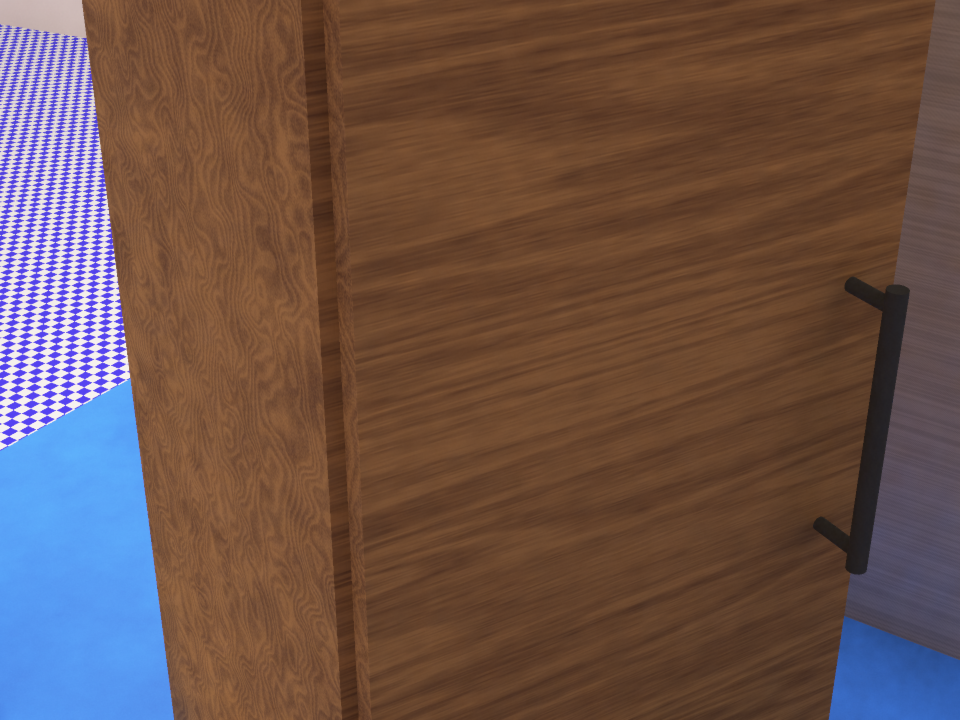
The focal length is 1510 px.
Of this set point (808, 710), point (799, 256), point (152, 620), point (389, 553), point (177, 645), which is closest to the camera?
point (389, 553)

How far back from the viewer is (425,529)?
0.654 m

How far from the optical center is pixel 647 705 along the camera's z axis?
787mm

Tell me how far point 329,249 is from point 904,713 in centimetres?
64.7

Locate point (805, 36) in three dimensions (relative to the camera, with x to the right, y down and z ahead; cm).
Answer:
(13.9, -13.8, 64.5)

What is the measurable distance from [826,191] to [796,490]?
16.6cm

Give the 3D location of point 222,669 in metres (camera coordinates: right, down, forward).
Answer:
(-0.148, 0.178, 0.869)

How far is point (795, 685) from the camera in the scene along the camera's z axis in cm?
84.8

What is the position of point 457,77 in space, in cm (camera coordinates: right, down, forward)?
(-0.8, -10.5, 56.5)

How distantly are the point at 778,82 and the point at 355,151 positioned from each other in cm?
20.1

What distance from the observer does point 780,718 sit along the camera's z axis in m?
0.855

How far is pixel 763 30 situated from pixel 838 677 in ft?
1.944

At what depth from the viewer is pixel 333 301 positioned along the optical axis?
597mm

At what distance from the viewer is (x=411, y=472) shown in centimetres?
63.6

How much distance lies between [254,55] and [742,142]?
21.2cm

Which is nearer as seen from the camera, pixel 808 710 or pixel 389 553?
pixel 389 553

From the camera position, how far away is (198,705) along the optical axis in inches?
37.18

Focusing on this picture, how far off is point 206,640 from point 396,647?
24.6cm

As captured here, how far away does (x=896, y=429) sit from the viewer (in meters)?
1.048

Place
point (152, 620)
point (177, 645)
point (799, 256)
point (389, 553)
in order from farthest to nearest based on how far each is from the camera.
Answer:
1. point (152, 620)
2. point (177, 645)
3. point (799, 256)
4. point (389, 553)

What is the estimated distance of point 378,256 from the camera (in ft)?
1.905

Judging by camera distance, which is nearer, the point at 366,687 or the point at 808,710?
the point at 366,687
